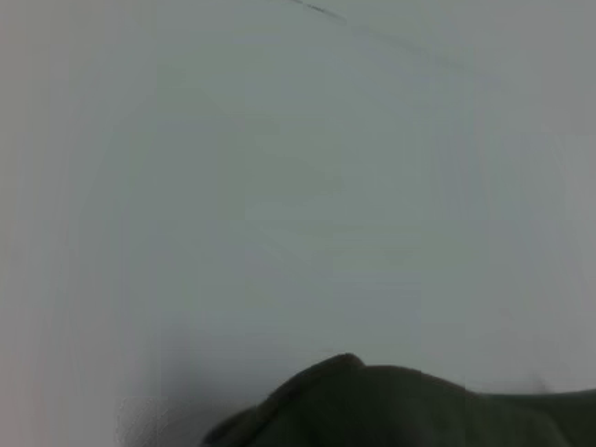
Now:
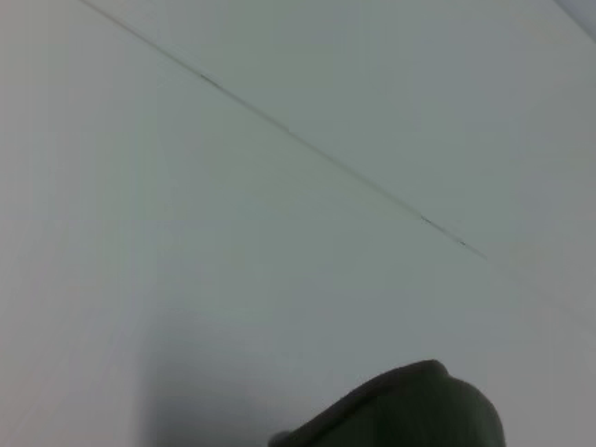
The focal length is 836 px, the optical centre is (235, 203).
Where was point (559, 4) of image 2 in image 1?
out of view
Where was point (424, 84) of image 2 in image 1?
out of view
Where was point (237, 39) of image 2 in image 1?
out of view
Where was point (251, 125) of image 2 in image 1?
out of view
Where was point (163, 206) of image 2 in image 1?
out of view
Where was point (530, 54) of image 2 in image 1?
out of view
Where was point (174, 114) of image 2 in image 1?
out of view
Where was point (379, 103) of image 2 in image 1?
out of view
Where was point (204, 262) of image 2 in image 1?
out of view
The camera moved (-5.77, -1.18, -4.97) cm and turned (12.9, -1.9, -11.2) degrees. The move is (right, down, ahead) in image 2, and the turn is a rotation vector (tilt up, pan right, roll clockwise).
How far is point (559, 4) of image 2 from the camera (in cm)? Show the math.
In image 1: out of view, so can't triangulate
Depth by eye: about 102.9 cm
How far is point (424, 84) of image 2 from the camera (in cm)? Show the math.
In image 1: out of view, so can't triangulate
Depth by eye: about 53.5 cm
